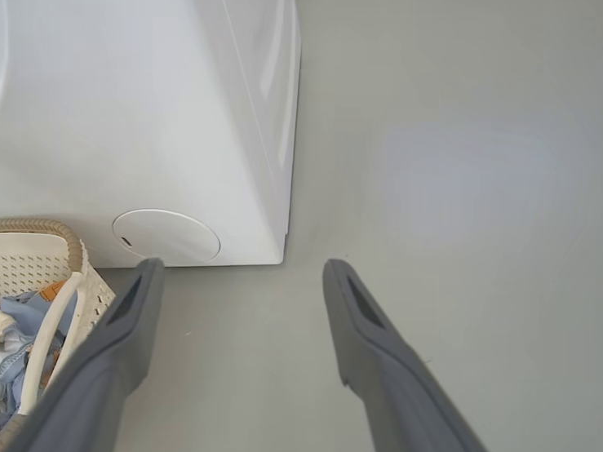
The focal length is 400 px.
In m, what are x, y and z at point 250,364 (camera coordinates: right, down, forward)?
(-0.048, 0.130, 0.385)

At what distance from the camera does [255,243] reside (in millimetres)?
375

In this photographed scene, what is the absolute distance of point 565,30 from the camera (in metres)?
0.581

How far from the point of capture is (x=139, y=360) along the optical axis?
3.15 inches

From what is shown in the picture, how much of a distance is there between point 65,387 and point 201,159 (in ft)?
0.755

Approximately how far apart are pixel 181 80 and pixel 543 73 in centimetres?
49.6

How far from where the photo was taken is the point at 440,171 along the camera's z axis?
0.480 meters

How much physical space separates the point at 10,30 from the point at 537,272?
44.9 centimetres

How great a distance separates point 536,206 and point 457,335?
0.528 ft

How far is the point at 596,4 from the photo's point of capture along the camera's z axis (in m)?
0.602

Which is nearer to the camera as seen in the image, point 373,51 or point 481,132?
point 481,132

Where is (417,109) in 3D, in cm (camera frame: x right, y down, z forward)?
(14.4, -14.7, 53.9)

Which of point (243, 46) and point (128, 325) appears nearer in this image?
point (128, 325)

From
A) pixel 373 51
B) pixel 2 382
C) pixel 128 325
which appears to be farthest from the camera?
pixel 373 51

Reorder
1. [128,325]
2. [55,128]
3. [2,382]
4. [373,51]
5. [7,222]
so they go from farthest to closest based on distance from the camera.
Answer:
[373,51], [7,222], [2,382], [55,128], [128,325]

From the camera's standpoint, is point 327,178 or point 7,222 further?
point 327,178

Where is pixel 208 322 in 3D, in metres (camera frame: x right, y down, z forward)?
(-0.095, 0.100, 0.412)

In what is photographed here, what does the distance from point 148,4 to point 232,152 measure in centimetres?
11.0

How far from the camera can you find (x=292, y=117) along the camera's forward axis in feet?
1.676

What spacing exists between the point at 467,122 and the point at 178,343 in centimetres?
41.6

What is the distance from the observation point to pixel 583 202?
43.5 centimetres

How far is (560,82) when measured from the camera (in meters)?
0.528

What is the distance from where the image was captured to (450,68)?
1.875 ft
